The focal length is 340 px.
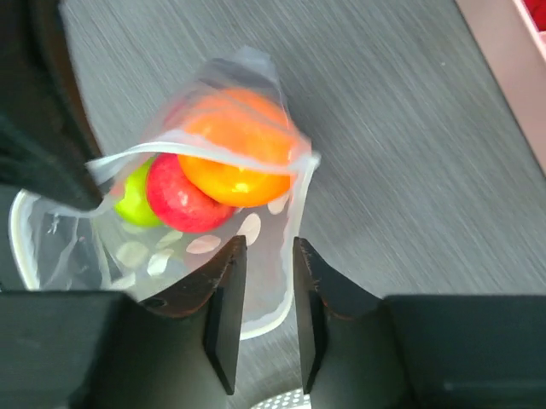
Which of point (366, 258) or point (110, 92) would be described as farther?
point (110, 92)

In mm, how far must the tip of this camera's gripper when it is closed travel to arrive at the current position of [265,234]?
218

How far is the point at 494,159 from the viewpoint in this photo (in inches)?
13.77

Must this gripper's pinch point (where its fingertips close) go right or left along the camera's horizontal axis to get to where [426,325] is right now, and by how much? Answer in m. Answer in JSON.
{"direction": "right", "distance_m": 0.018}

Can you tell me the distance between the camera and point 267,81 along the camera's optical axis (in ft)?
1.23

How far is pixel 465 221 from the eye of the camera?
0.35 metres

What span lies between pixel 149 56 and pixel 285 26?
162 millimetres

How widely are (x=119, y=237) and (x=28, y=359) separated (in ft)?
1.28

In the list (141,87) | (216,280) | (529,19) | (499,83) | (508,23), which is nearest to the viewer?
(216,280)

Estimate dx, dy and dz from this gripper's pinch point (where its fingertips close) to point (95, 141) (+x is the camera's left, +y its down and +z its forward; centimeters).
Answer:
(6.6, -4.2, -2.2)

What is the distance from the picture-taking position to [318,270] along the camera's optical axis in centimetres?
10.1

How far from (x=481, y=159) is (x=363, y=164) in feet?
0.41

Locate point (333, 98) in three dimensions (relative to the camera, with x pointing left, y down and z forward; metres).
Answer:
(-0.066, -0.117, 0.368)

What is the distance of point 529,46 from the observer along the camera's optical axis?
27.8 centimetres

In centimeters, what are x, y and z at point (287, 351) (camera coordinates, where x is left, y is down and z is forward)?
(-1.4, 16.6, 37.3)

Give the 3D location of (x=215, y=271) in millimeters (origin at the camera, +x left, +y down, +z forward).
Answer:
(18, 20, 99)

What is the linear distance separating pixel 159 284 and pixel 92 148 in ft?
0.96

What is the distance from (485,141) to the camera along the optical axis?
1.151 ft

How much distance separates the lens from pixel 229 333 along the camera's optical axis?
0.09 meters

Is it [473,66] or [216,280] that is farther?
[473,66]

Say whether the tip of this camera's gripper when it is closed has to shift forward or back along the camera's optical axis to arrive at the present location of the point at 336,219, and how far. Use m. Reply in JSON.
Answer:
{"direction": "forward", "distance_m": 0.218}

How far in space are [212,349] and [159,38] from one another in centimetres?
40.9

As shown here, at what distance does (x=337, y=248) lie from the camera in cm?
36.8

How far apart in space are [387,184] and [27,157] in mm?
326

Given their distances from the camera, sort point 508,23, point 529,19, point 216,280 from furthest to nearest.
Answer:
point 508,23 → point 529,19 → point 216,280

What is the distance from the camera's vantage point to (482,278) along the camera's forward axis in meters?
0.35
